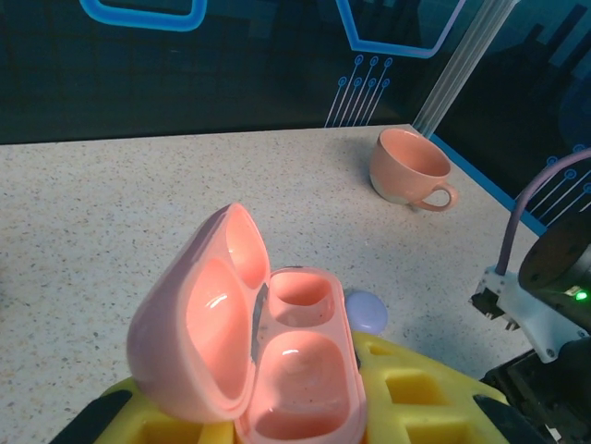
[request] From this vantage point, how far off is the surface at (496,116), in centimeters? A rough figure will do.
[reply] 70
[request] Given 3 centimeters, is the open pink charging case seen at (300,370) nearer the camera than that? Answer yes or no.
[reply] No
[request] how far away is the lid seen at (198,318) from the camera in this shot
Answer in centimeters. A rough figure will do.
[reply] 6
[request] Any idea how far the surface at (496,116) is from the lid seen at (198,318), in centimeters? A rough figure will do.
[reply] 80
[request] Between the surface at (37,273) and the surface at (226,53), how much farther out is the latter, in centimeters? A rough figure will do.
[reply] 16
[request] Is the surface at (417,70) farther from the camera than the surface at (549,352)? Answer yes or no.
[reply] Yes
[request] Would the surface at (343,408) be more than 10 centimeters from the camera in this shot? Answer yes or no.
[reply] No
[request] What's the range from the camera to the surface at (33,52), in centimeters? A rough figure will do.
[reply] 36
